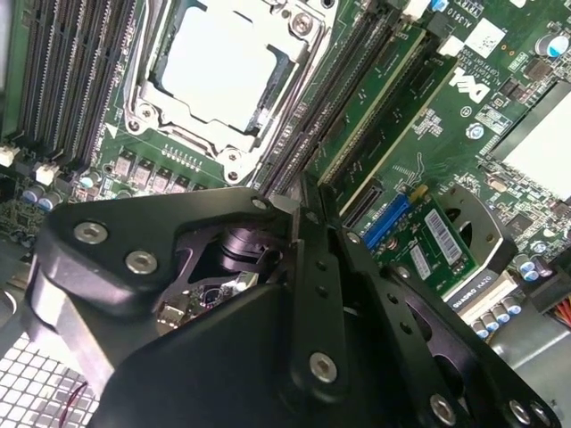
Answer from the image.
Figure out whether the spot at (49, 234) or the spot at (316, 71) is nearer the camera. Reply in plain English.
The spot at (49, 234) is closer to the camera.

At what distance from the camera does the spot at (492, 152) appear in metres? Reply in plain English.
About 0.177 metres.

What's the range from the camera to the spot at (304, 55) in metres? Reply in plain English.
It's roughly 0.155 metres from the lens.

